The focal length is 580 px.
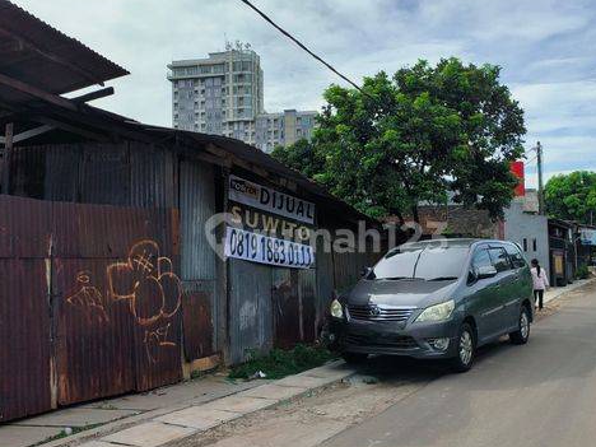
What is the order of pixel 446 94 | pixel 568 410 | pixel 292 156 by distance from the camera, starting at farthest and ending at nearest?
1. pixel 292 156
2. pixel 446 94
3. pixel 568 410

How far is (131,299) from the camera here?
7.44 meters

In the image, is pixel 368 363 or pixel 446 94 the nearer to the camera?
pixel 368 363

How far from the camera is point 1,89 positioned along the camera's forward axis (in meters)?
6.99

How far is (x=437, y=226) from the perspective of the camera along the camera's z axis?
81.5 feet

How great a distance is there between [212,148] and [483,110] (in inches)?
422

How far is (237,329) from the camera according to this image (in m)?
9.17

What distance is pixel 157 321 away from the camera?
7755 millimetres

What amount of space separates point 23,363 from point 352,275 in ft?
27.5

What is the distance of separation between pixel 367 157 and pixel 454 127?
2.29 m

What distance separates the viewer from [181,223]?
845 centimetres

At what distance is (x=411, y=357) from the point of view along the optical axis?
7665 mm

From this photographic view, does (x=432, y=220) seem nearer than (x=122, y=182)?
No

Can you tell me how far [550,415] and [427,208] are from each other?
842 inches

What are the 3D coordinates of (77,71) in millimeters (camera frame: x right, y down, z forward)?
(-2762, -1898, 7490)

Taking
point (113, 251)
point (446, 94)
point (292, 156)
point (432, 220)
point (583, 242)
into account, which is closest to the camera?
point (113, 251)

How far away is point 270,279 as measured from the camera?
33.4 feet

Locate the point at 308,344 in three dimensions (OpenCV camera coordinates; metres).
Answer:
(0.21, 2.33, 11.13)

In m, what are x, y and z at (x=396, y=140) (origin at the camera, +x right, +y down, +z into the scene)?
(2.37, -1.98, 13.86)

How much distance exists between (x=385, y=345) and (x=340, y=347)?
35.0 inches

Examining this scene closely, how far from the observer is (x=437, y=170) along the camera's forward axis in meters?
15.0

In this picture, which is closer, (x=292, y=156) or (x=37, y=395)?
(x=37, y=395)

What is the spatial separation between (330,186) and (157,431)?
1047 cm
